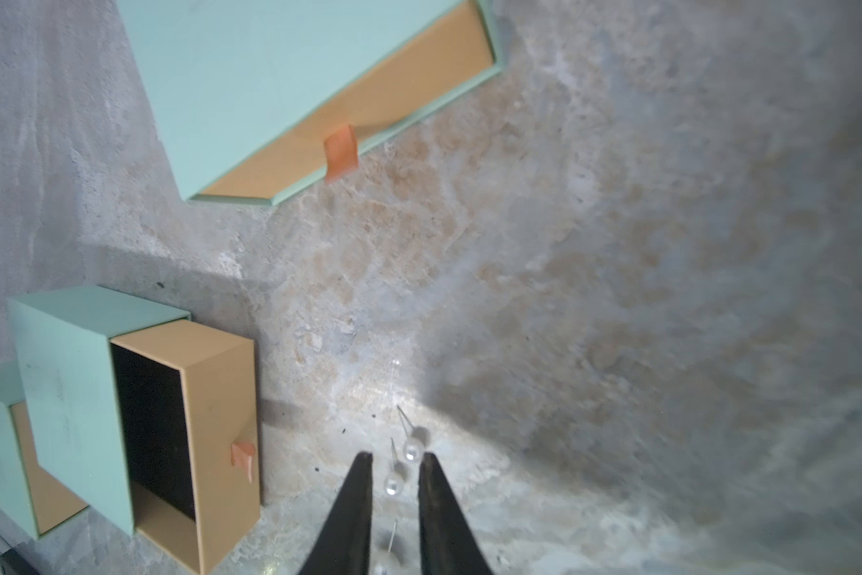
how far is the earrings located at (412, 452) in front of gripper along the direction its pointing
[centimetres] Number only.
1.8
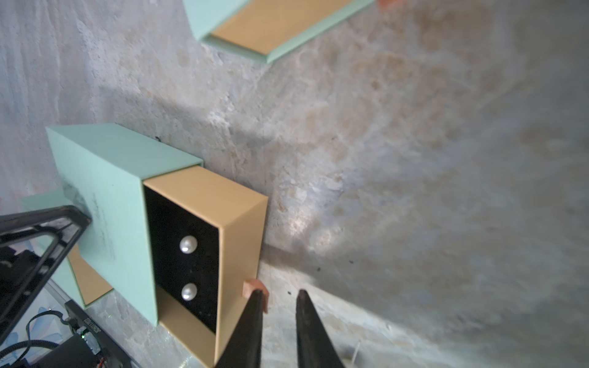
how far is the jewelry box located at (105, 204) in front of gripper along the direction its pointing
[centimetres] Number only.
3.2
